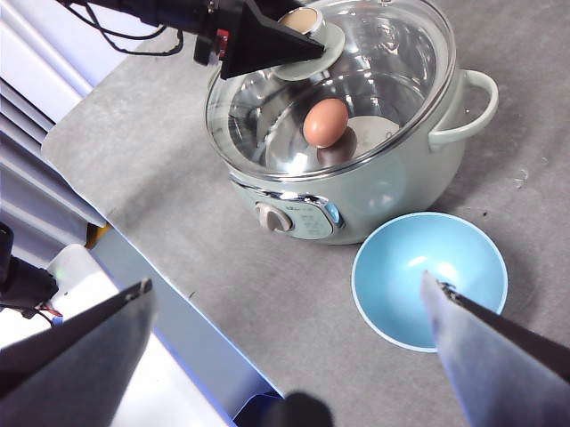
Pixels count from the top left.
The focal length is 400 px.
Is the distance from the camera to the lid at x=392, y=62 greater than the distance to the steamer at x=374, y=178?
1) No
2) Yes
2
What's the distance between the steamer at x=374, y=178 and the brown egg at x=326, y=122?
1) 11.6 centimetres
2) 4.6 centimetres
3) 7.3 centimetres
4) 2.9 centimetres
1
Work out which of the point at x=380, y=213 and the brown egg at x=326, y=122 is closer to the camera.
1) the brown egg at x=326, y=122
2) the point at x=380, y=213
2
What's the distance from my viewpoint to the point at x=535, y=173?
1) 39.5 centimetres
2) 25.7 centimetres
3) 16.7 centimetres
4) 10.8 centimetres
1
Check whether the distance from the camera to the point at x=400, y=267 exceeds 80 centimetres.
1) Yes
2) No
2
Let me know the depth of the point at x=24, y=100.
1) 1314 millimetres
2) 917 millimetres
1
